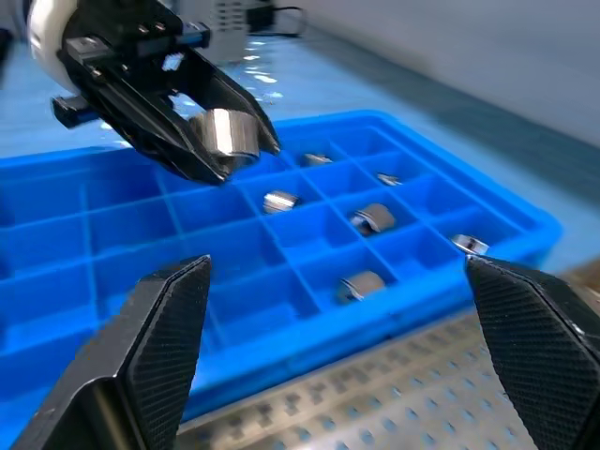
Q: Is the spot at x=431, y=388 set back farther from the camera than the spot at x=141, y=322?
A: Yes.
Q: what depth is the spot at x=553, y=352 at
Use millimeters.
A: Approx. 68 millimeters.
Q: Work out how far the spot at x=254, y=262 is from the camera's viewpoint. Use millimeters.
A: Approx. 264 millimeters.
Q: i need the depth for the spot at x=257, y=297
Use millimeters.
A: Approx. 225 millimeters.
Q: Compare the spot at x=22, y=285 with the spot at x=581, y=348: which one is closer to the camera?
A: The spot at x=581, y=348.
